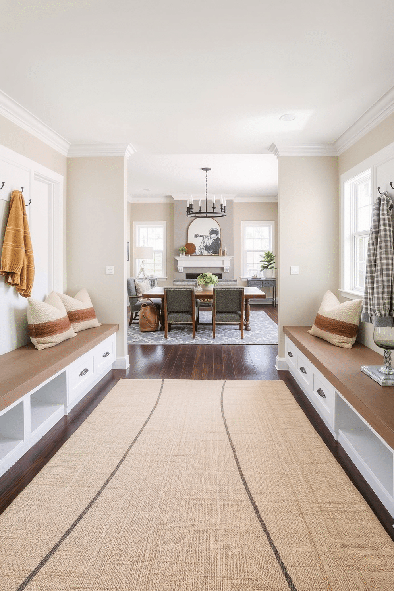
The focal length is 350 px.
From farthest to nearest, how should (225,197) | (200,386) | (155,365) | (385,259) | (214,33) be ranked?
(225,197)
(155,365)
(200,386)
(385,259)
(214,33)

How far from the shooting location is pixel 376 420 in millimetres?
1770

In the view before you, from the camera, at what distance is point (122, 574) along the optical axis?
1359 mm

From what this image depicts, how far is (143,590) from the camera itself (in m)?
1.30

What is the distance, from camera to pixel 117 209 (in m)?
4.00

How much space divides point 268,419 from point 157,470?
1.05m

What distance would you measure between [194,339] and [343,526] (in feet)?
13.0

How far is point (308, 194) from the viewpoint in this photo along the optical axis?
3.93 m

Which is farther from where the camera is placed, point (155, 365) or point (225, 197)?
point (225, 197)

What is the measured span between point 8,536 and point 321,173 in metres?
4.06

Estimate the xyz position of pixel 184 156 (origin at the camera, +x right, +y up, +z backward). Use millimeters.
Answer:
(-189, 2166, -5434)

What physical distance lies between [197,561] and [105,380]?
2.49 meters

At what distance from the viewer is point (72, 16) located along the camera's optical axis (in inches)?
73.9

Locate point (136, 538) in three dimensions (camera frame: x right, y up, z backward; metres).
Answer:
(-0.27, -1.07, -1.54)

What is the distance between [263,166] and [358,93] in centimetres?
335

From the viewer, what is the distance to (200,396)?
3.22 m

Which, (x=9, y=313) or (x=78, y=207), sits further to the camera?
(x=78, y=207)

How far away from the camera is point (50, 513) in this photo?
5.57 feet

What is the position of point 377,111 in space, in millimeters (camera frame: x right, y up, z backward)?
(1505, 1539, -2912)

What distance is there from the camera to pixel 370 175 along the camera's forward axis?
336 centimetres

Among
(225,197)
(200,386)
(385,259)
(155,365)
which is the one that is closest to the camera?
(385,259)

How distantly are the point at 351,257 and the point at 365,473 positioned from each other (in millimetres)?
2418

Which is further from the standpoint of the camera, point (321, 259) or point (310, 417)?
point (321, 259)
